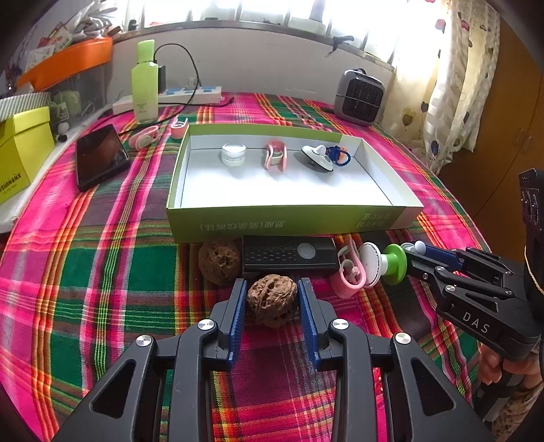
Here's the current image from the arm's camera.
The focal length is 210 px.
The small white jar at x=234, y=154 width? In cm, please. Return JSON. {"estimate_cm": 2.7}
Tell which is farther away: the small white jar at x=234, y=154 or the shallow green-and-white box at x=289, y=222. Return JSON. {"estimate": "small white jar"}
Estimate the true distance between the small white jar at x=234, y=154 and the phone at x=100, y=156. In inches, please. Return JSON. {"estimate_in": 7.2}
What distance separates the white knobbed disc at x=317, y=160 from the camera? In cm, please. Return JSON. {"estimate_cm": 22.6}
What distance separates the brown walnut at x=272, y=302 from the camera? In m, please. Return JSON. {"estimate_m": 0.102}
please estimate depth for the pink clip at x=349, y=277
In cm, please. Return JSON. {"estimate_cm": 14.2}
